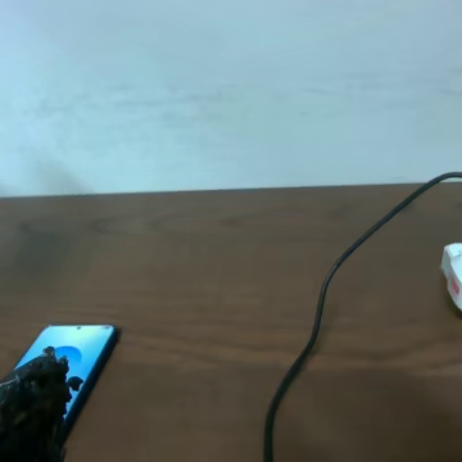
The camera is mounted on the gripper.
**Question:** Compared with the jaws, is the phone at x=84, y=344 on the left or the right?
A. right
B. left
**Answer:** B. left

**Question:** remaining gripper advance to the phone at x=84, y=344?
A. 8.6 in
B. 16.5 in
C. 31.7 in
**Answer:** A. 8.6 in

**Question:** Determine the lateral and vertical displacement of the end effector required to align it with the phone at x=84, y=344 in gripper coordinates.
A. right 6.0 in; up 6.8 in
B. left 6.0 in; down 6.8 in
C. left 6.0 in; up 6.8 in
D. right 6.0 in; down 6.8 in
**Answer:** B. left 6.0 in; down 6.8 in

